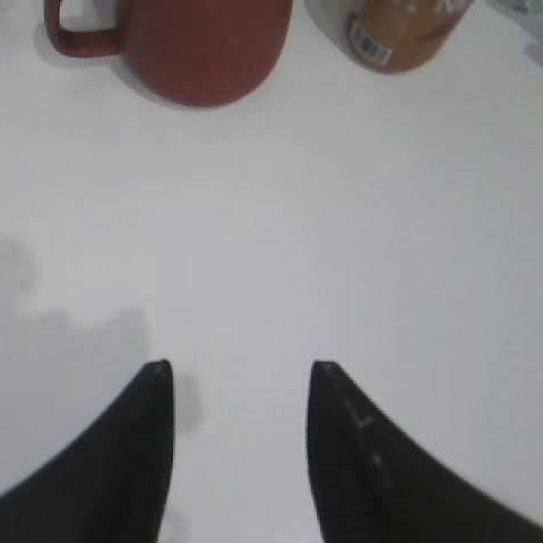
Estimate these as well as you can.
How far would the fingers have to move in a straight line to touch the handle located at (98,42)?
231 millimeters
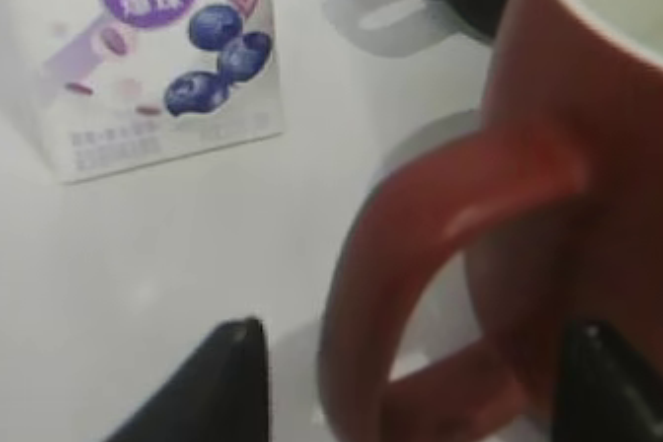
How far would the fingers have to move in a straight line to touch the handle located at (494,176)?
32 millimeters
